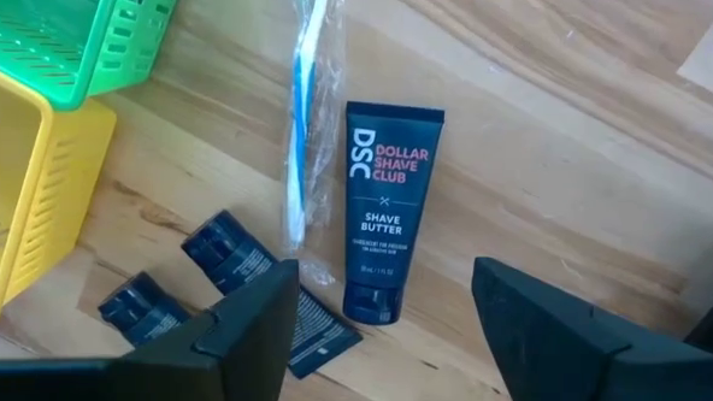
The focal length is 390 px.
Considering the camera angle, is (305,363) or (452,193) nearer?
(452,193)

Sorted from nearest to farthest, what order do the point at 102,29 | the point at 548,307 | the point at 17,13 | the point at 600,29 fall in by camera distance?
1. the point at 548,307
2. the point at 102,29
3. the point at 600,29
4. the point at 17,13

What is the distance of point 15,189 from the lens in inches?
8.70

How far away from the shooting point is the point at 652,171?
0.181 metres

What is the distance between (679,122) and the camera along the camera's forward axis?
175mm

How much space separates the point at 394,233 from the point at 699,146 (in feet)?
0.473

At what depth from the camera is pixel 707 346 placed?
18.0 cm

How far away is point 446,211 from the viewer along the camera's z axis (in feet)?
0.645

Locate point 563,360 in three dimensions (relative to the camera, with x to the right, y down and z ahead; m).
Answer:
(0.036, 0.028, 0.067)

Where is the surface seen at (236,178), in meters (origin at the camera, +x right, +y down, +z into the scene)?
(-0.063, -0.011, 0.206)

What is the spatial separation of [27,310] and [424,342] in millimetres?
243

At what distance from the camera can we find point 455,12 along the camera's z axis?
0.178m

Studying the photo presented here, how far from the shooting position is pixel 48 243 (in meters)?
0.190

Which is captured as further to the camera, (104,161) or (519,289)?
(104,161)

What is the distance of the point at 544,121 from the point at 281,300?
155mm

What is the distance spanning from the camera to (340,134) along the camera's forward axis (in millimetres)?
195

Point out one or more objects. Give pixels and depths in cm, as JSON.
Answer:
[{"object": "wrapped toothbrush", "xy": [306, 121], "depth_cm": 19.3}]

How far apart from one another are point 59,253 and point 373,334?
17.5 cm
